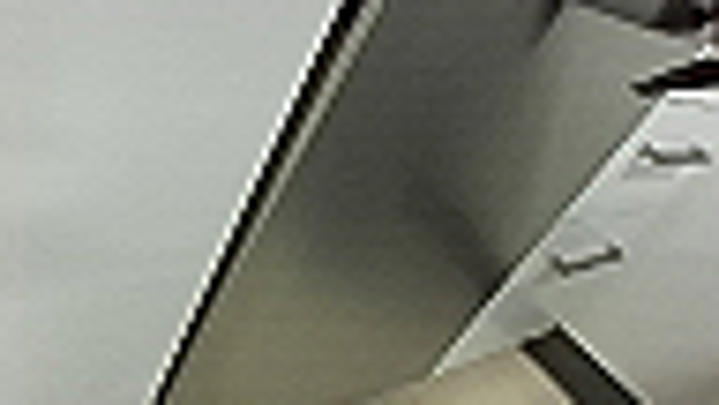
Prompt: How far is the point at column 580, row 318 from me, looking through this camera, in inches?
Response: ~61.0 in.

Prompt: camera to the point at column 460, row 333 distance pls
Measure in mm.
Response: ~1164 mm.

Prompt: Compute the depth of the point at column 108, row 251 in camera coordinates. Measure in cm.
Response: ~47.9 cm.

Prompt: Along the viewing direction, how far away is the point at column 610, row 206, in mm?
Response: ~1183 mm.

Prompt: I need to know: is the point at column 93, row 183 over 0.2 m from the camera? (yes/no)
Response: Yes.

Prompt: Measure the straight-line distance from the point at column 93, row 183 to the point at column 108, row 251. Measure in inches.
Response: ~2.8 in.

